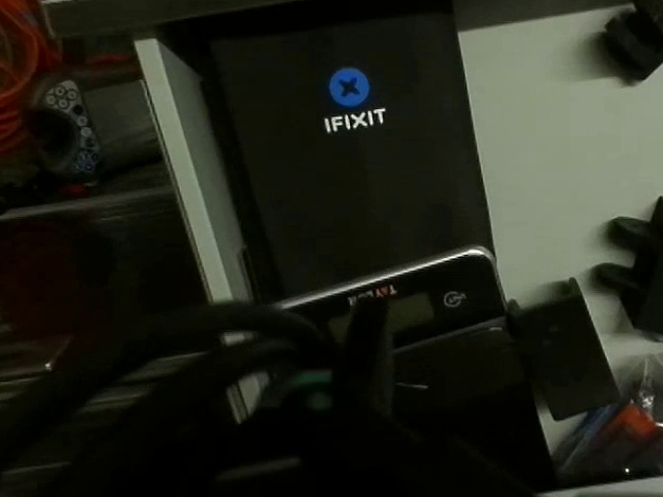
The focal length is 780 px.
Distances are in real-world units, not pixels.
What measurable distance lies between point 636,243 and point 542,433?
140 mm

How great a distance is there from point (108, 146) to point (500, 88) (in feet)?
3.164

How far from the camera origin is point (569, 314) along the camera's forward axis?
1.476 feet

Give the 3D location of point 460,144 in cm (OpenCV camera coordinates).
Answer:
(7.3, -5.9, 43.4)

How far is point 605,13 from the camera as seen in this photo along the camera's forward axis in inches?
16.19

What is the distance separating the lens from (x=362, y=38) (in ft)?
1.315

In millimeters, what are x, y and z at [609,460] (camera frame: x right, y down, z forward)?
(183, 140, 495)

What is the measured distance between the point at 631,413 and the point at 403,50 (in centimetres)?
27.8

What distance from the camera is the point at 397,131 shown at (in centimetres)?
42.6

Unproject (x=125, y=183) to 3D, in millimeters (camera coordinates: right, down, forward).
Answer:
(-326, -106, 1317)

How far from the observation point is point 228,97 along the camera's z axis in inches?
16.47

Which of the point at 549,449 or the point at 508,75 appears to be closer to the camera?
the point at 508,75

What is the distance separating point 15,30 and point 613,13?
3.552 ft

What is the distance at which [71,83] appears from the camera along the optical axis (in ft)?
4.054

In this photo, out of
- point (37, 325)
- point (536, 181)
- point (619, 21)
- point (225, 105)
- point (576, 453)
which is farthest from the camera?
point (37, 325)

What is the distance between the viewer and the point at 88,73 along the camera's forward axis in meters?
1.251

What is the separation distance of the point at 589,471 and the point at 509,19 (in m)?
0.296

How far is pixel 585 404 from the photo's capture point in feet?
1.545

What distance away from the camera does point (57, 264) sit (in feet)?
3.239

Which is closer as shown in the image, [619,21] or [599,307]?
[619,21]

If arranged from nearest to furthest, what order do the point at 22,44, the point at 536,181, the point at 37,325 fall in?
the point at 536,181
the point at 37,325
the point at 22,44

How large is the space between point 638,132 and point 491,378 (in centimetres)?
17.6

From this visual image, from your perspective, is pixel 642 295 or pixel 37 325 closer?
pixel 642 295
